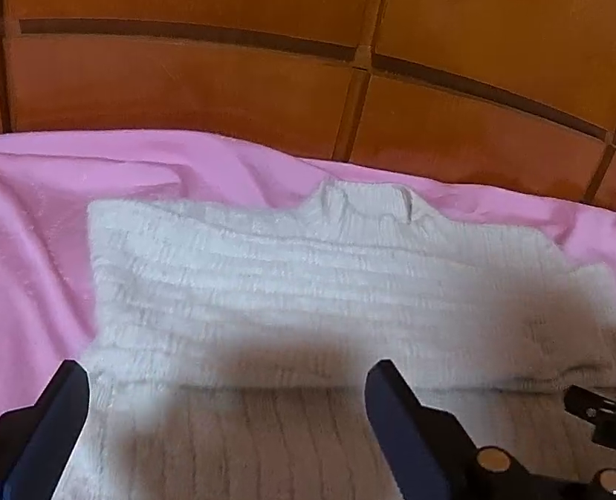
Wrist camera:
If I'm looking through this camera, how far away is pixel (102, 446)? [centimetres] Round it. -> 21 cm
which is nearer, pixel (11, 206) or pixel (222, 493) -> pixel (222, 493)
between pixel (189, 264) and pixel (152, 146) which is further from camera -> pixel (152, 146)
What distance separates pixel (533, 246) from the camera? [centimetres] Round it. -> 43 cm
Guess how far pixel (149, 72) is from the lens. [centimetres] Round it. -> 42 cm
